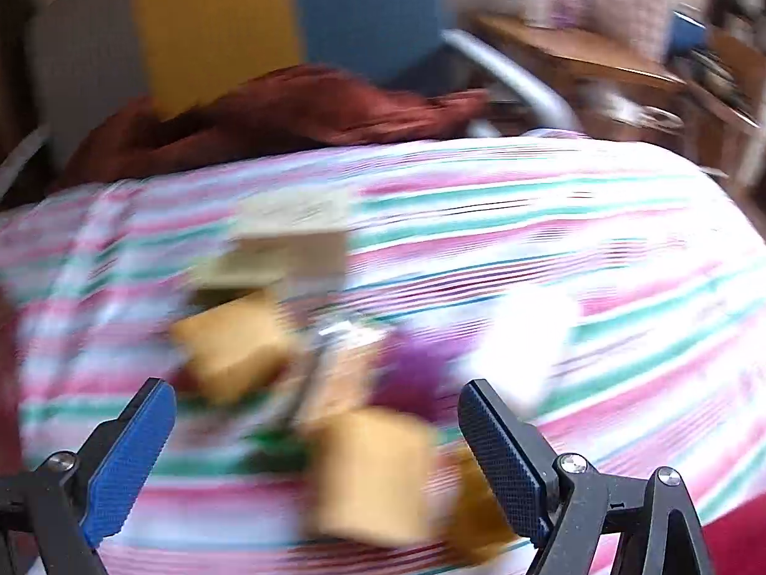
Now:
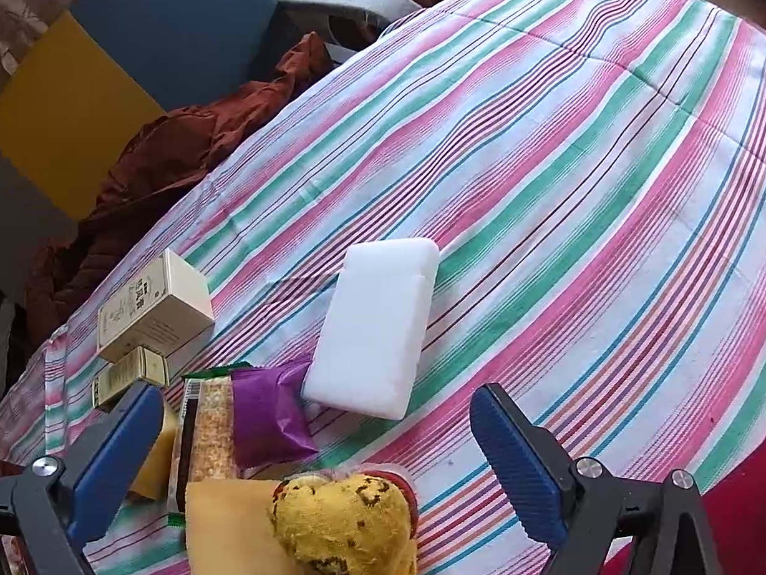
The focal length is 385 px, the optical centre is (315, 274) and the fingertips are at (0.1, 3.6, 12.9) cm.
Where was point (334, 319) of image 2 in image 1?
[498, 330]
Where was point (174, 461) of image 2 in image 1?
[288, 380]
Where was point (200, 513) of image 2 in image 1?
[367, 447]
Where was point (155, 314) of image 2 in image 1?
[315, 237]
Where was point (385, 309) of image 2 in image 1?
[541, 340]
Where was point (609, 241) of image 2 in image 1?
[665, 372]
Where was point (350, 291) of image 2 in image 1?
[514, 315]
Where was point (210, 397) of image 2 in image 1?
[360, 339]
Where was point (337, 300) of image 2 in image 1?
[502, 317]
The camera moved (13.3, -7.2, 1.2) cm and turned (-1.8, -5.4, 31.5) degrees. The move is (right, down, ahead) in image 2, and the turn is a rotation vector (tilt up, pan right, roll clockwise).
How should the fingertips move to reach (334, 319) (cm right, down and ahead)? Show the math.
In image 1: (498, 330)
Lens distortion: too large to triangulate
Estimated depth ≈ 21.3 cm
Right of the camera = (x − centre x) × depth / focal length = (334 − 315) × 21.3 / 385 = 1.1 cm
Down from the camera = (y − centre y) × depth / focal length = (319 − 274) × 21.3 / 385 = 2.5 cm
From the fingertips = (right, down, depth) − fingertips = (1.1, 2.5, 21.3) − (0.1, 3.6, 12.9) = (1.0, -1.1, 8.4) cm
Is that point where the fingertips would close? no
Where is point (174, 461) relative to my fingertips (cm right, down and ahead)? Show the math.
In image 1: (288, 380)
Lens distortion: too large to triangulate
Estimated depth ≈ 21.9 cm
Right of the camera ≈ -9.3 cm
Down from the camera ≈ 12.3 cm
From the fingertips = (right, down, depth) − fingertips = (-9.3, 12.3, 21.9) − (0.1, 3.6, 12.9) = (-9.4, 8.7, 9.0) cm
Is that point where the fingertips would close? no
